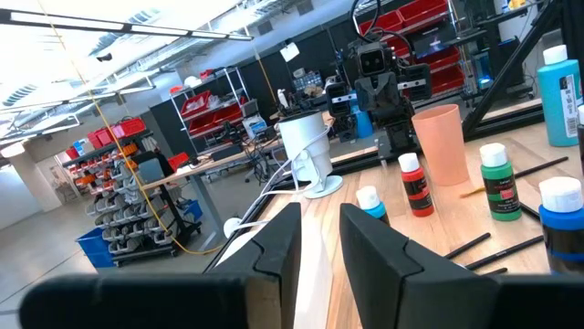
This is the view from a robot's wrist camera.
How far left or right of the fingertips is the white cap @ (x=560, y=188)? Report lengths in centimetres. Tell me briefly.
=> The lateral move that lines the hand up with the white cap @ (x=560, y=188) is 21.3cm right.
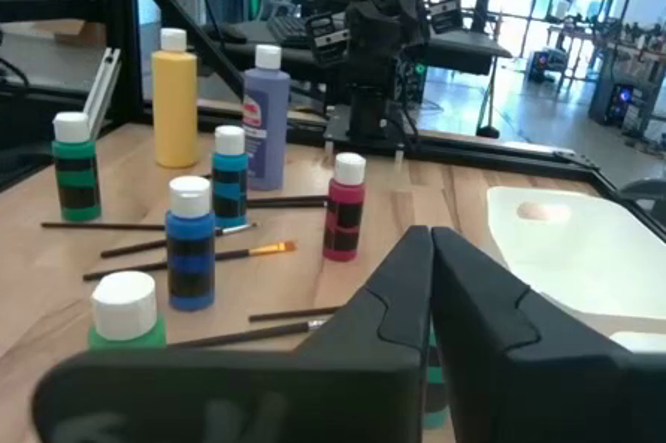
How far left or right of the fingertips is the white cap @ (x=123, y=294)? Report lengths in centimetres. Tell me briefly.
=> The lateral move that lines the hand up with the white cap @ (x=123, y=294) is 13.9cm left.
